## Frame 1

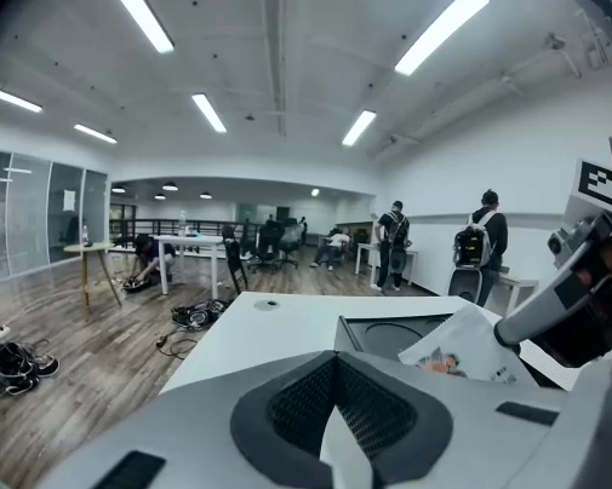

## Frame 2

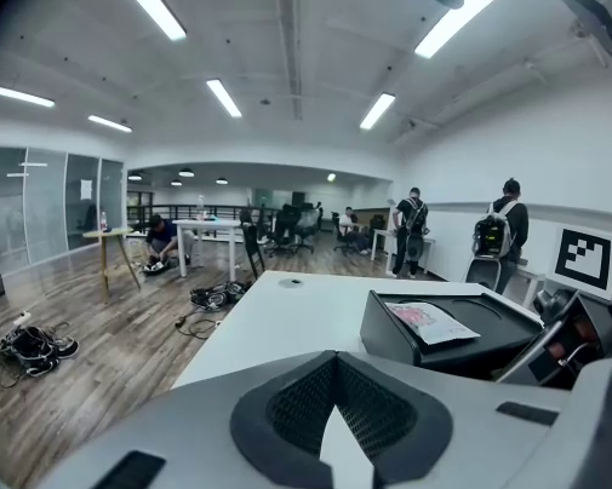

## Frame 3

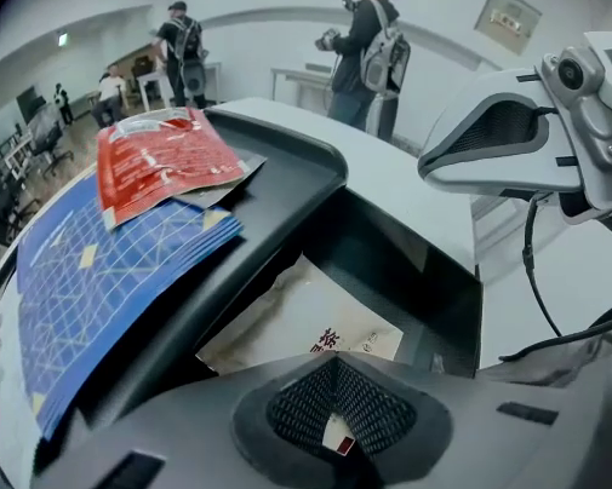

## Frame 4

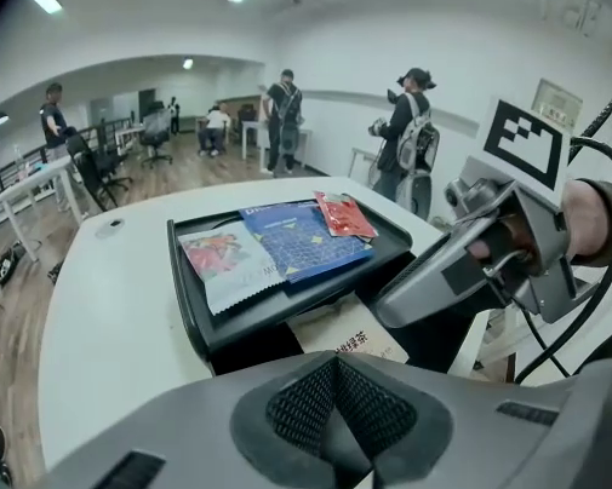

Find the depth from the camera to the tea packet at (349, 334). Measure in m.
0.16
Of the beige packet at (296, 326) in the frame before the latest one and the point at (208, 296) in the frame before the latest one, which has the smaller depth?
point at (208, 296) in the frame before the latest one
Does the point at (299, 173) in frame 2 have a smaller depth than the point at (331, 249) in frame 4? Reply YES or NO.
NO
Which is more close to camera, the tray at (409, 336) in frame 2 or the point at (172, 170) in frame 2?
tray at (409, 336) in frame 2
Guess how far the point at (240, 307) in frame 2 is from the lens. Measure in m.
0.34
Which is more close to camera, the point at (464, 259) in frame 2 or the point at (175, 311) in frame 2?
point at (175, 311) in frame 2
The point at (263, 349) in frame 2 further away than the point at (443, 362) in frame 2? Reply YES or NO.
YES
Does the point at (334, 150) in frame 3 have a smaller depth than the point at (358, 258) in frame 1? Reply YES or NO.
YES
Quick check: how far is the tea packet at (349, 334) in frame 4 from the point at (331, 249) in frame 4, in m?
0.09
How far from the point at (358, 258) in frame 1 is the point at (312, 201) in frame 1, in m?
2.04
